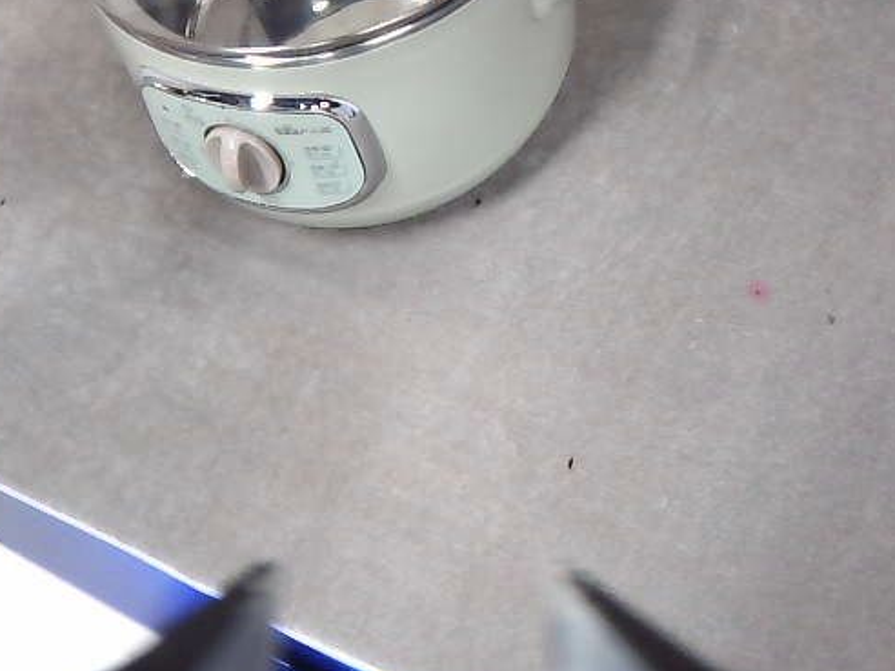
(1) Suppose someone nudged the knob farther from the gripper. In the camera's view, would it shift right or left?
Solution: Left.
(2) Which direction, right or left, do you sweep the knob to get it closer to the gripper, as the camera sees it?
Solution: Right.
